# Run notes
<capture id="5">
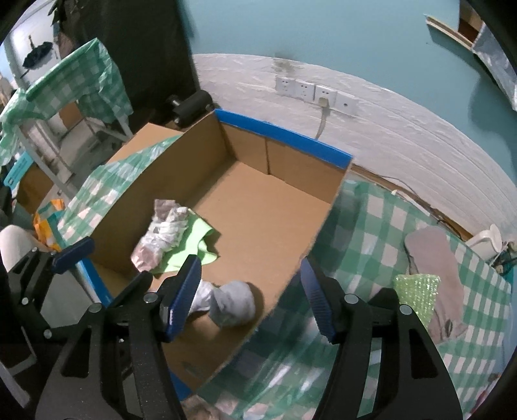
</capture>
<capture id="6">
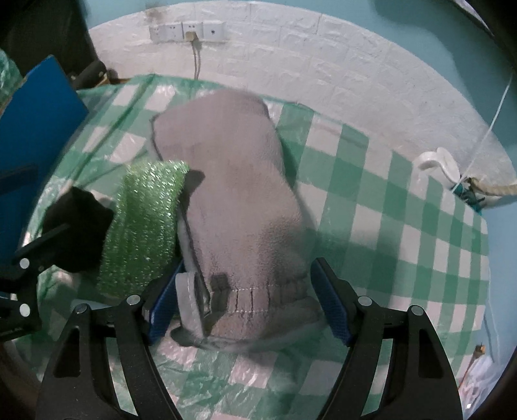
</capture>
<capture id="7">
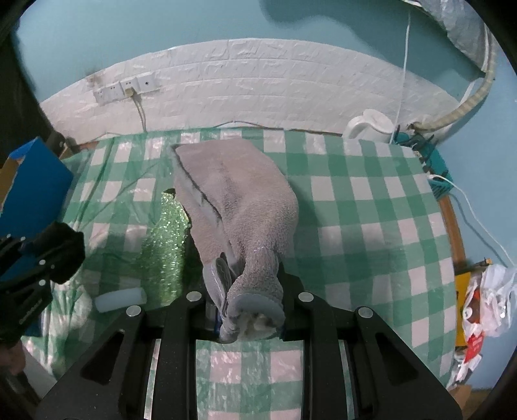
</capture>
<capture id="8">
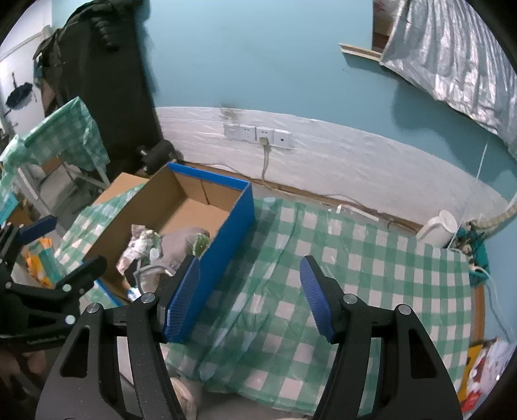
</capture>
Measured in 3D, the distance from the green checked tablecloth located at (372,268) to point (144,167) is 1.139m.
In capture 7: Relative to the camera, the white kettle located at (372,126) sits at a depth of 0.492m.
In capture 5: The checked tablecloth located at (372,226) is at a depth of 0.265m.
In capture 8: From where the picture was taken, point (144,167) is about 1.007m away.
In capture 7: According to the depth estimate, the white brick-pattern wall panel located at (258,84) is 0.597m from the camera.
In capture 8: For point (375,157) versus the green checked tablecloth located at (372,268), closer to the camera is the green checked tablecloth located at (372,268).
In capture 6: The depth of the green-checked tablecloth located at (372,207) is 0.156m.
